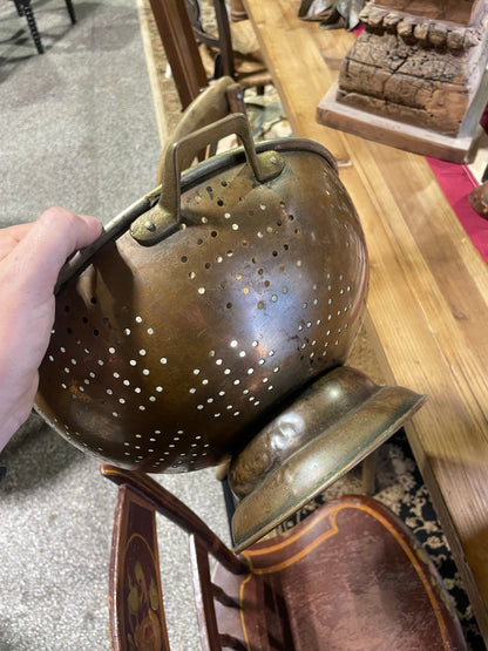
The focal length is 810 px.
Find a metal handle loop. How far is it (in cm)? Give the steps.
Position in the image: (187, 151)
Edges: (130, 231), (250, 130)
Apparent size = √((250 − 130)² + (231 − 130)²) = 157 px
Real size ≈ 9.8 cm
Depth = focal length × real size / apparent size = 810 × 9.8 / 157 = 50.6 cm
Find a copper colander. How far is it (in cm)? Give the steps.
Position in the image: (205, 305)
Edges: (79, 446), (332, 161)
Apparent size = √((332 − 79)² + (446 − 161)²) = 381 px
Real size ≈ 25.2 cm
Depth = focal length × real size / apparent size = 810 × 25.2 / 381 = 53.6 cm
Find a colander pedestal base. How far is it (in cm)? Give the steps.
Position in the image: (313, 448)
Edges: (234, 516), (402, 387)
Apparent size = √((402 − 234)² + (516 − 387)²) = 212 px
Real size ≈ 14.2 cm
Depth = focal length × real size / apparent size = 810 × 14.2 / 212 = 54.3 cm
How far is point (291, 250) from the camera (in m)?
0.536
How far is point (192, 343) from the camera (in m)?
0.520
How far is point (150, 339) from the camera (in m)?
0.519
